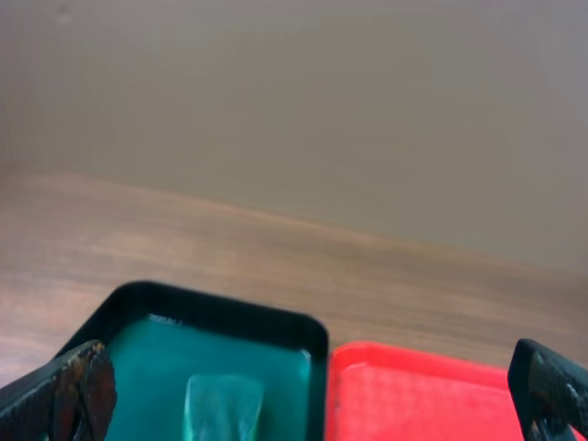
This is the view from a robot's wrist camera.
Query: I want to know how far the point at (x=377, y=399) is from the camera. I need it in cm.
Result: 33.1 centimetres.
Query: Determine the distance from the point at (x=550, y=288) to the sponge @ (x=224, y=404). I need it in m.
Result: Close to 0.538 metres.
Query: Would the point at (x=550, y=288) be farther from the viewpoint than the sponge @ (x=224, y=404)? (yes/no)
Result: yes
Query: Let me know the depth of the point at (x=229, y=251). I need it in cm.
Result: The depth is 51.1 centimetres.
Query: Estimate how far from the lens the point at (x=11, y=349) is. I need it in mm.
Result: 317 millimetres from the camera.
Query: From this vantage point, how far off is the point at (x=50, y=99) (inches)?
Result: Somewhere near 23.0 inches.
